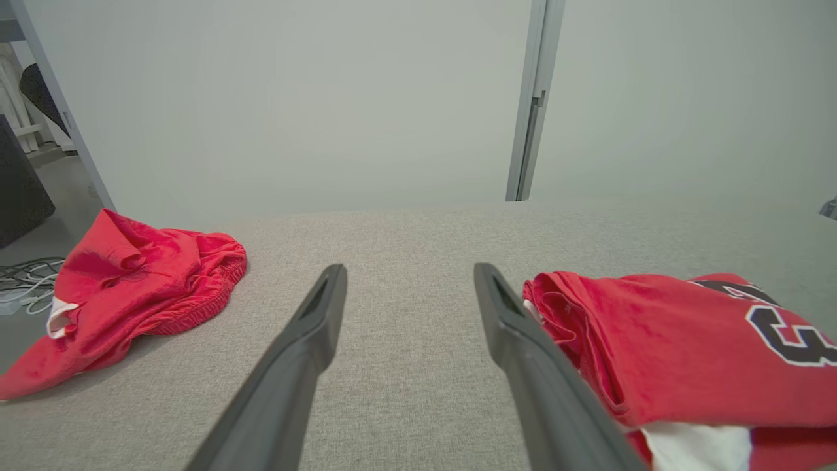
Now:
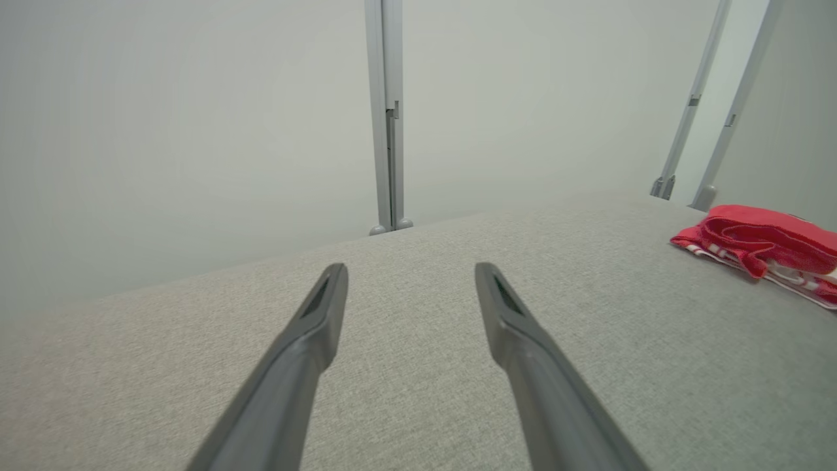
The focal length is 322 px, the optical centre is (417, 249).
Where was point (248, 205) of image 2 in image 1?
[406, 170]
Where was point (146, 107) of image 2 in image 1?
[354, 87]
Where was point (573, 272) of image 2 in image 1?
[687, 251]
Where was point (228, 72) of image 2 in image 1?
[414, 64]
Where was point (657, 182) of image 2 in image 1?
[829, 204]
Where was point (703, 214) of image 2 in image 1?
out of view
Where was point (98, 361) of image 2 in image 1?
[337, 241]
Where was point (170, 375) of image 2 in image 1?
[383, 254]
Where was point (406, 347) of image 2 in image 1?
[536, 268]
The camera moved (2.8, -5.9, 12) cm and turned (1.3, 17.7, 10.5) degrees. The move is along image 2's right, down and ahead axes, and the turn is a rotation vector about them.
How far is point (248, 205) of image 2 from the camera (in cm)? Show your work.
Same point in image 1: (406, 170)
Lens distortion: small
Without the rotation = (406, 170) rotated by (-1.3, -17.7, -10.5) degrees = (288, 186)
Shift in x = 288 - 248 = 40 px
Pixels from centre = 288 - 417 = -129 px
Depth = (focal length · move right - pixels from centre · move ahead) / shift = (322 · 2.8 - (-129) · 12) / 40 = (901.6 - (-1548)) / 40 = 2449.6 / 40 = 61.2 cm
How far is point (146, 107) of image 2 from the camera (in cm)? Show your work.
Same point in image 1: (354, 87)
Lens distortion: too large to triangulate
Depth by eye ≈ 47.7 cm
